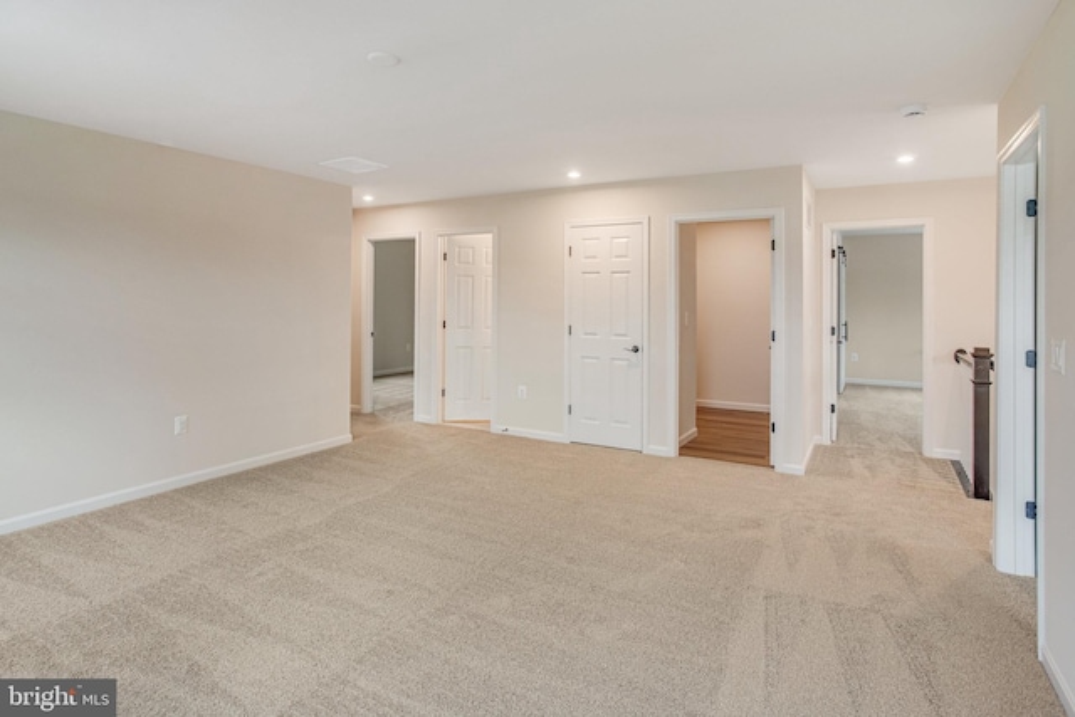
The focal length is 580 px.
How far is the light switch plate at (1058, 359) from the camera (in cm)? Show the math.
Endpoints: (1060, 339), (1060, 374)
True size: about 12.4 cm
Size in the image = 374 - 339 = 35 px
Depth = focal length * true size / size in the image = 580 * 12.4 / 35 = 205.5 cm
